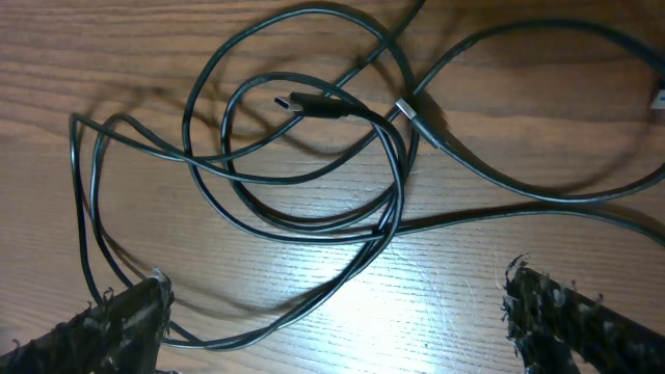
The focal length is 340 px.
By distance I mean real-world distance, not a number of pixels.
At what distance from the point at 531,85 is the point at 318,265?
0.544 ft

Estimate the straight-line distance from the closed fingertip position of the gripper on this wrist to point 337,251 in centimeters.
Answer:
13.1

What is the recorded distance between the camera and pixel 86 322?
0.07 metres

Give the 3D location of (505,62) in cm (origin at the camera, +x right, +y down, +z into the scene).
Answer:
(9.4, -6.5, 17.8)

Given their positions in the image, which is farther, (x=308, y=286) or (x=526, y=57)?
(x=308, y=286)

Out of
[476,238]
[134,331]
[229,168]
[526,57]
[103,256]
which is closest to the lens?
[134,331]

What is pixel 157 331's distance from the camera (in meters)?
0.09

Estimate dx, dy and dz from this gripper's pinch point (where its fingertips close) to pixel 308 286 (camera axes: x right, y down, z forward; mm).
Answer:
(-15, 36, 141)

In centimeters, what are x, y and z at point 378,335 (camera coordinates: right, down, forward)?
(3.4, 10.2, 23.0)

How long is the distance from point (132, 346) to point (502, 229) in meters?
0.19

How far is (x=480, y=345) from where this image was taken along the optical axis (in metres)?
0.21

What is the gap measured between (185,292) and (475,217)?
0.22 meters

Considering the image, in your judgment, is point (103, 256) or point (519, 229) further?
point (103, 256)

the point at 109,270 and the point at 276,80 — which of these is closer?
the point at 276,80

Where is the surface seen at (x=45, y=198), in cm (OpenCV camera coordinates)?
(-24.1, 1.2, 28.3)

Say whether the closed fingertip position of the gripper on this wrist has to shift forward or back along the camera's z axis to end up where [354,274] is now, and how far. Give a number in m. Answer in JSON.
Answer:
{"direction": "forward", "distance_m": 0.127}

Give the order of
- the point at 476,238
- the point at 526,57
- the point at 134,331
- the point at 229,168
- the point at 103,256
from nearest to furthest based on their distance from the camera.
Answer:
the point at 134,331
the point at 526,57
the point at 476,238
the point at 229,168
the point at 103,256

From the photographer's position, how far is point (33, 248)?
0.30 metres

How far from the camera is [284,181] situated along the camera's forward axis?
22.1 centimetres

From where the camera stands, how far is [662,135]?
0.17 meters

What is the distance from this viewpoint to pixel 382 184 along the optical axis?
208 mm

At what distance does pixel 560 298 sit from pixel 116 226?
296 mm

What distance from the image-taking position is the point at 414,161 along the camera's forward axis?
0.20m

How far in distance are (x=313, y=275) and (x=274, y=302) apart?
0.128 feet

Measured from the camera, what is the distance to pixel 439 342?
0.22 m

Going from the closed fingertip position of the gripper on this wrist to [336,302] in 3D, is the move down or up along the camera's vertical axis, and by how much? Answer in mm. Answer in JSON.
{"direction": "down", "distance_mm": 47}
